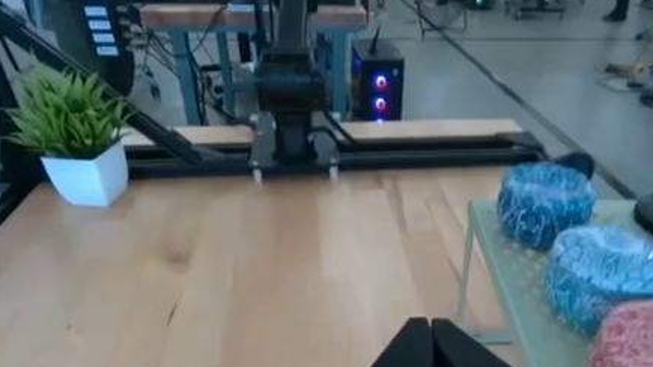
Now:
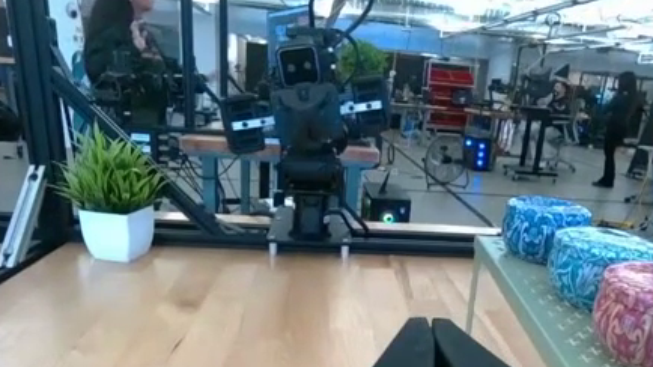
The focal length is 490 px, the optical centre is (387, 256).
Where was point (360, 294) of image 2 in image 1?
[352, 228]
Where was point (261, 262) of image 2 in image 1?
[247, 194]
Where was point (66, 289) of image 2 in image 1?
[48, 250]
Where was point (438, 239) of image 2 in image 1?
[432, 148]
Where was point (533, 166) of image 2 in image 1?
[538, 0]
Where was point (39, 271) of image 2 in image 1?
[16, 227]
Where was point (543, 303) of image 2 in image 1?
[538, 320]
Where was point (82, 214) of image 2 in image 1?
[45, 161]
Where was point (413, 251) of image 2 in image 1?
[405, 165]
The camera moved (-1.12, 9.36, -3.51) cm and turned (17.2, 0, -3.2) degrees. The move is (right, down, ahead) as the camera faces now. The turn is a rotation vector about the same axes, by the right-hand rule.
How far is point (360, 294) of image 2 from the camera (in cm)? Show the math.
Same point in image 1: (352, 228)
Lens distortion: small
Corrected for the turn = (352, 228) rotated by (-17.2, 0, 3.2) degrees = (348, 375)
Disparity in y = 375 - 294 = 81 px
Pixels from centre = 375 - 256 = 119 px
Depth = (focal length × move down - pixels from centre × move ahead) / disparity = (490 × 9.36 - 119 × (-3.51)) / 81 = (4586.4 - (-417.69)) / 81 = 5004.09 / 81 = 61.8 cm
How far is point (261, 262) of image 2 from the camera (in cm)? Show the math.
Same point in image 1: (247, 194)
Lens distortion: small
Corrected for the turn = (247, 194) rotated by (-17.2, 0, 3.2) degrees = (246, 334)
Disparity in y = 334 - 262 = 72 px
Pixels from centre = 334 - 256 = 78 px
Depth = (focal length × move down - pixels from centre × move ahead) / disparity = (490 × 9.36 - 78 × (-3.51)) / 72 = (4586.4 - (-273.78)) / 72 = 4860.18 / 72 = 67.5 cm
